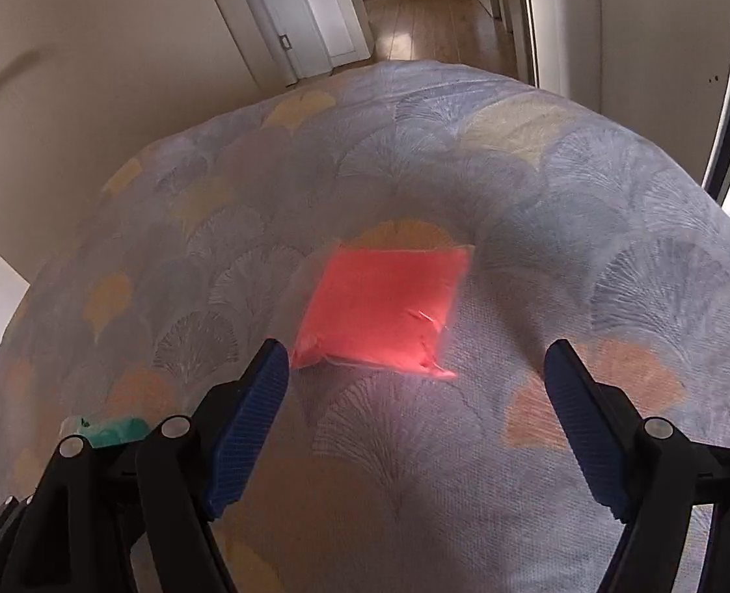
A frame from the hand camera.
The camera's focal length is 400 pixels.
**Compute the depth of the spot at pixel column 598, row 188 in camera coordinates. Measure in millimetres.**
139 mm

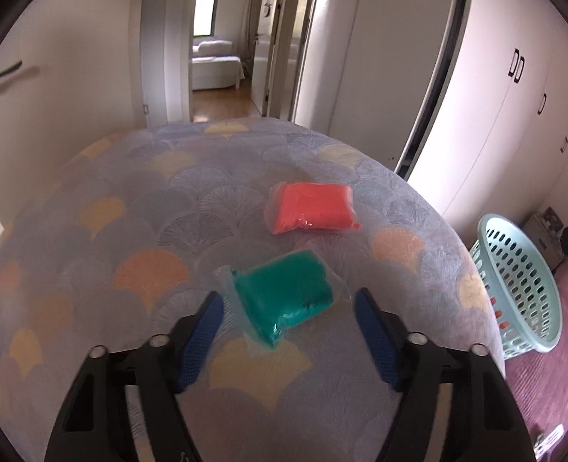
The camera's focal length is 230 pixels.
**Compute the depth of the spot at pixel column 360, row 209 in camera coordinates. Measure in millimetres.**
199 mm

